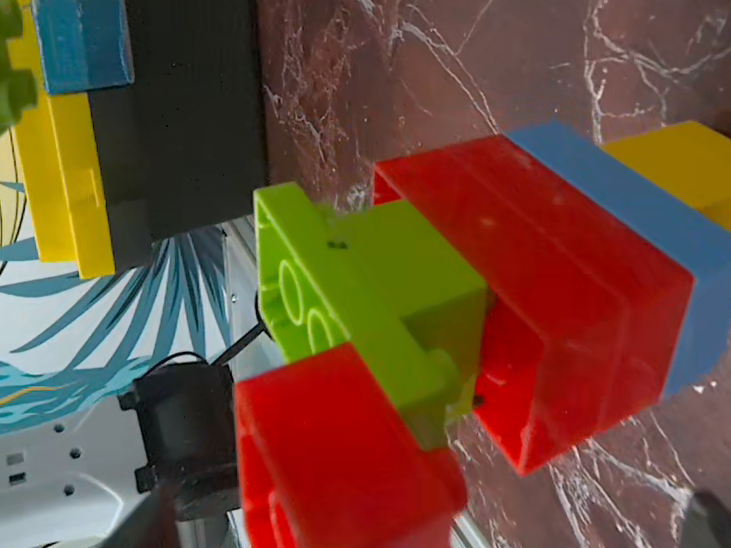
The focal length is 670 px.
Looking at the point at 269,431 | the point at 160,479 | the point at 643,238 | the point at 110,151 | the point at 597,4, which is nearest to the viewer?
the point at 269,431

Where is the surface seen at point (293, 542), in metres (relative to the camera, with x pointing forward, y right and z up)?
(0.095, -0.009, -0.031)

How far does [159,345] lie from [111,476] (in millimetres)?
407

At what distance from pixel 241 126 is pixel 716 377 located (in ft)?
1.393

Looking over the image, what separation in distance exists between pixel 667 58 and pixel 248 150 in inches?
16.47

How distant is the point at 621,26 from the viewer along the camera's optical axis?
202 mm

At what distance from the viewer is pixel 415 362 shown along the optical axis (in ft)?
0.366

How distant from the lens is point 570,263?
5.16 inches

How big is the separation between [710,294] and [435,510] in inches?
3.03

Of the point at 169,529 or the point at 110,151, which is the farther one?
the point at 110,151

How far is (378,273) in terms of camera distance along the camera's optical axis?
0.128 m

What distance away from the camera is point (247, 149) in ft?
1.843

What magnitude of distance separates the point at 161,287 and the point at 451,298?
2.334 ft

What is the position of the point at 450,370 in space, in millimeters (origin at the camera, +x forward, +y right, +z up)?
(115, 14, -14)

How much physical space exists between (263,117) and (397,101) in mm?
234

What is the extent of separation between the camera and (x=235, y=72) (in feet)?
1.730

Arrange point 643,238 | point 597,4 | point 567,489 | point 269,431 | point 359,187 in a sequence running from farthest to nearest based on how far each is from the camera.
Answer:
1. point 359,187
2. point 567,489
3. point 597,4
4. point 643,238
5. point 269,431

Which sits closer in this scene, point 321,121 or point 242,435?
point 242,435

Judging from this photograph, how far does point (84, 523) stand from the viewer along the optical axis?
1.408 feet

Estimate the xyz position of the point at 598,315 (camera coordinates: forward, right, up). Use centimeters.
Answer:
(12.1, 4.2, -0.6)

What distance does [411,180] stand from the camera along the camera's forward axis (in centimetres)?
15.4

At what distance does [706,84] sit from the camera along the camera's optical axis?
0.180 metres

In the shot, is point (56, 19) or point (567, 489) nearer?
point (567, 489)
